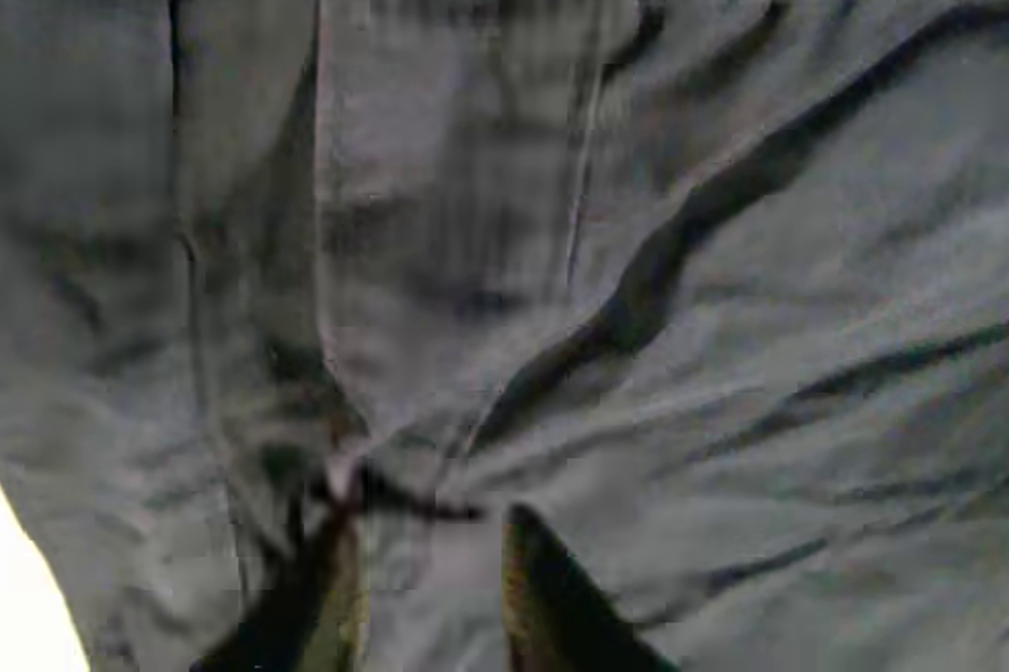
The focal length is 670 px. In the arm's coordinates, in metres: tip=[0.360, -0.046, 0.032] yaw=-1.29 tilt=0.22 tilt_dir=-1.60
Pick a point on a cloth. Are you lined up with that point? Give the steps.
Cloth: pixel (607, 249)
Going straight down, the gripper lands at: (390, 374)
Error right in the picture ≈ 0.043 m
Error up in the picture ≈ 0.022 m
Picture right, in the arm's axes = (cos(yaw), sin(yaw)) = (cos(-1.29), sin(-1.29)) = (0.277, -0.961)
Picture up, in the arm's axes = (-sin(yaw), cos(yaw)) = (0.961, 0.277)
Move = error right × picture right + error up × picture up = 0.043 × (0.277, -0.961) + 0.022 × (0.961, 0.277) = (0.033, -0.035) m
Target = tip + move = (0.360, -0.046) + (0.033, -0.035) = (0.393, -0.081) m
Length of the move = √(0.033² + (-0.035)²) = 0.048 m
Lined up (within 0.02 m)? 0.048 ≥ 0.02, so no
